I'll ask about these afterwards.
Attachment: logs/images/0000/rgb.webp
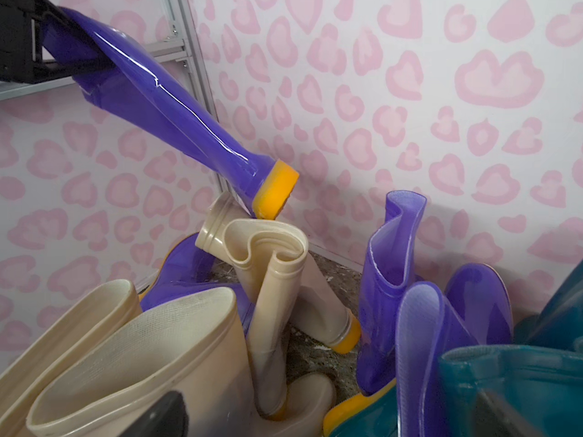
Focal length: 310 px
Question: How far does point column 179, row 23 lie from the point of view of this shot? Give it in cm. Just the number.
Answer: 66.0

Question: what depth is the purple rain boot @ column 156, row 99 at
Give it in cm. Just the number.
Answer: 31.0

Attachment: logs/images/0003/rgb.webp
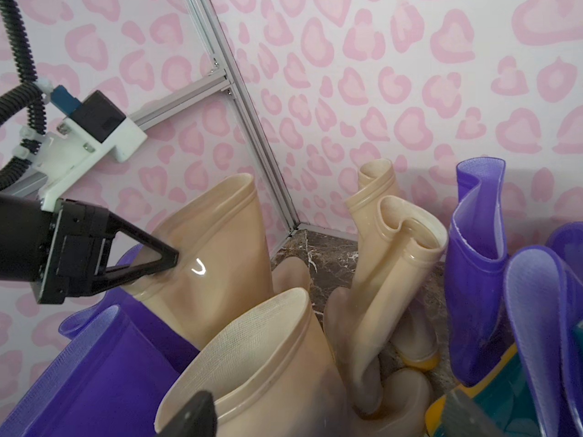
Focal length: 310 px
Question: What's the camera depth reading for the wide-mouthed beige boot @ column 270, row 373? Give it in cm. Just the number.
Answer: 22.6

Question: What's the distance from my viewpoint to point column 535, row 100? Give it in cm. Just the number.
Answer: 37.8

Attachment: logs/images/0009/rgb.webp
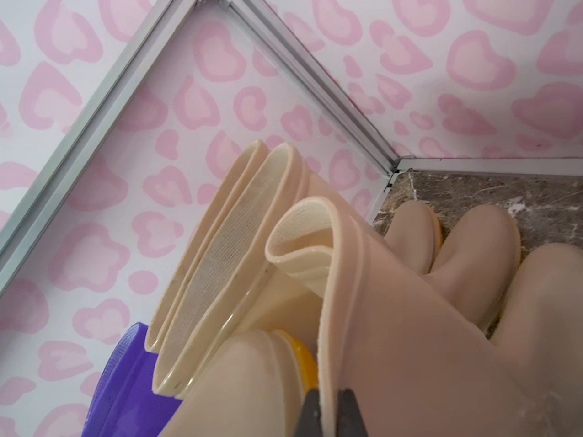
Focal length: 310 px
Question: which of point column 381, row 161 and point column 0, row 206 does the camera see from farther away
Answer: point column 381, row 161

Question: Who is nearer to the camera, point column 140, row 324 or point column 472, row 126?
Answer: point column 140, row 324

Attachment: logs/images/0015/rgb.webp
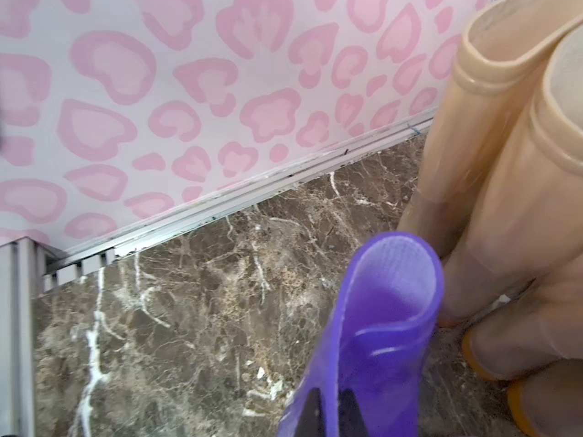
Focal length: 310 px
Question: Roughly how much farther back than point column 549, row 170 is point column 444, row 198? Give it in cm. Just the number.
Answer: 10.1

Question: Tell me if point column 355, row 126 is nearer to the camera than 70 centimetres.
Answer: Yes.

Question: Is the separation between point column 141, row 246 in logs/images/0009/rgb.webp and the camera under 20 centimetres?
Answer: No.

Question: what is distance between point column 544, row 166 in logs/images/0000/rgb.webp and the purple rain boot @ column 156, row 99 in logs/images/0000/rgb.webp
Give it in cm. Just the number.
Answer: 46.9

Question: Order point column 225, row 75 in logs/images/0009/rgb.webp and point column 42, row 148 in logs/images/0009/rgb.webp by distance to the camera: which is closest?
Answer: point column 42, row 148 in logs/images/0009/rgb.webp

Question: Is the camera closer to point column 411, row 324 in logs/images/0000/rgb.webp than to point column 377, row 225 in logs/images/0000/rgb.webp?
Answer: Yes.

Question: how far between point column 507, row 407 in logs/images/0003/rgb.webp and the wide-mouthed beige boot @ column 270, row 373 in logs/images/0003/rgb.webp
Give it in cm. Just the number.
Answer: 28.3

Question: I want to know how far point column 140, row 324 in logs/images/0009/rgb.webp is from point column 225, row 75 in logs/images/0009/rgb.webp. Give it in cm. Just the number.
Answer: 33.3

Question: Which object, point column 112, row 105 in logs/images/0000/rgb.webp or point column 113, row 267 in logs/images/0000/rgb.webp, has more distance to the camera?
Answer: point column 113, row 267 in logs/images/0000/rgb.webp

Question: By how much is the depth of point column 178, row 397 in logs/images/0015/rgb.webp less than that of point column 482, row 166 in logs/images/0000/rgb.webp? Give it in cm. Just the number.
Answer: 10.5

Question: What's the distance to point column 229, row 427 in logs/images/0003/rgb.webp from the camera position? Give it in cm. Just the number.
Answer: 21.6

